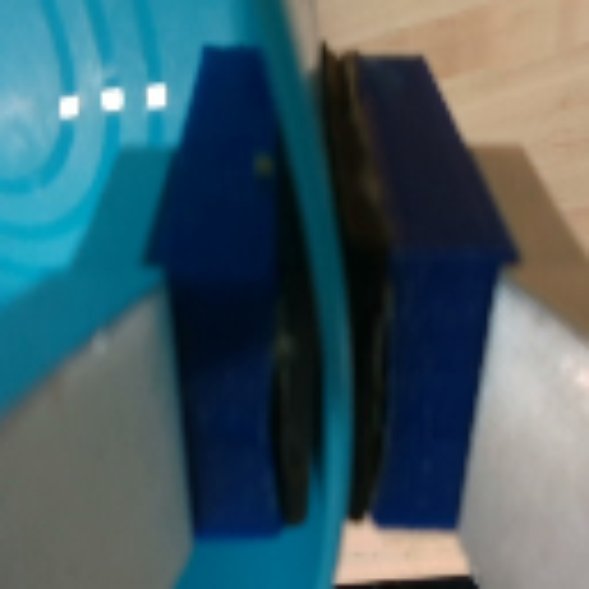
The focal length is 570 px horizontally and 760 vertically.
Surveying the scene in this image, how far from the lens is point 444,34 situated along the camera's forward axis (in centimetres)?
44.7

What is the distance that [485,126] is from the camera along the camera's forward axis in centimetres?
47.3

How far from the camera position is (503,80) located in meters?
0.456

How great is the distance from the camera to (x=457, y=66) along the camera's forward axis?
456 millimetres

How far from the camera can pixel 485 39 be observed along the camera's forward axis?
44.5 centimetres

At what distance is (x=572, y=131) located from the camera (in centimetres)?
46.8

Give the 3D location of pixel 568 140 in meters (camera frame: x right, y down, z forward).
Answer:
(0.224, -0.094, 0.471)

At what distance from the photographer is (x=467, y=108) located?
18.45 inches

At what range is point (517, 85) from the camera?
457 mm

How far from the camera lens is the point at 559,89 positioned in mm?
455
